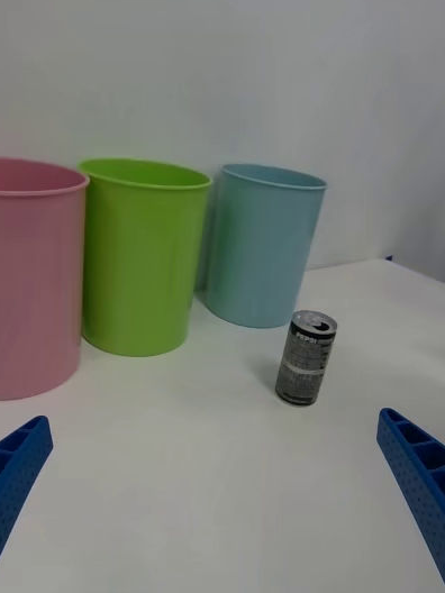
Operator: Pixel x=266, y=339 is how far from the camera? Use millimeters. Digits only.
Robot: 641
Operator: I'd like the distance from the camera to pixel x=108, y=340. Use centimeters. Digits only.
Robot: 52.9
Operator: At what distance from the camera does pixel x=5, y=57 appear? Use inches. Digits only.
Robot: 17.6
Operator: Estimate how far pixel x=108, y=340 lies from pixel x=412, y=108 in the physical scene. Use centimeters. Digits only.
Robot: 75.7
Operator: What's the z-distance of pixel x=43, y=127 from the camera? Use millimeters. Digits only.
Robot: 498
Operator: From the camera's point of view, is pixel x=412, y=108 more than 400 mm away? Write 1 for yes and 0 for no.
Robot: 1
